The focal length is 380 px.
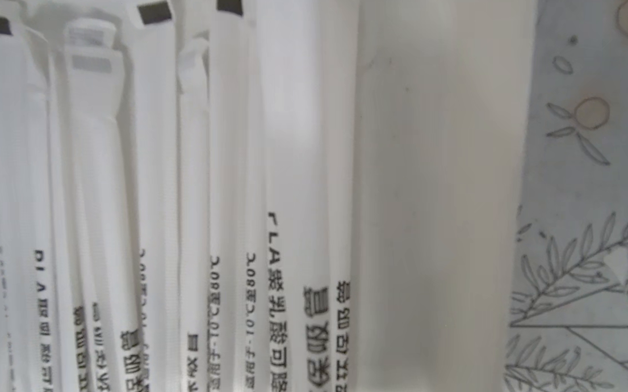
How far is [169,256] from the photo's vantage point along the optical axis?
0.119 metres

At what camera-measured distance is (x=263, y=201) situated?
11.3 cm

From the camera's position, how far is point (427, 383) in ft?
0.366

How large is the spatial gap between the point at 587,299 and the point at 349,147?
80 millimetres

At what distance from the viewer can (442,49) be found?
110 mm

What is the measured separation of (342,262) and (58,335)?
9.8 centimetres

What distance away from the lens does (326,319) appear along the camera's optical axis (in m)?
0.096

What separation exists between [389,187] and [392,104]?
0.021 metres

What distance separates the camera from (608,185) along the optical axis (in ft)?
0.345

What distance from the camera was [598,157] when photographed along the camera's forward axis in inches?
4.16

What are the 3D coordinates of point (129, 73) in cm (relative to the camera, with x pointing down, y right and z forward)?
(-3.3, -5.4, 12.0)

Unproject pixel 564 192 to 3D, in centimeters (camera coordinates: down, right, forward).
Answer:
(-0.1, 7.1, 10.7)

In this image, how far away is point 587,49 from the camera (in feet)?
0.348

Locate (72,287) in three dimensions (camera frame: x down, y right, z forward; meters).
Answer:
(0.028, -0.078, 0.123)

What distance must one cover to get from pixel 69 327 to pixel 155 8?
0.096 meters

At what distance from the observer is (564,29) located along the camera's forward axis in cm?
10.7

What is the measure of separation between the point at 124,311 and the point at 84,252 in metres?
0.022
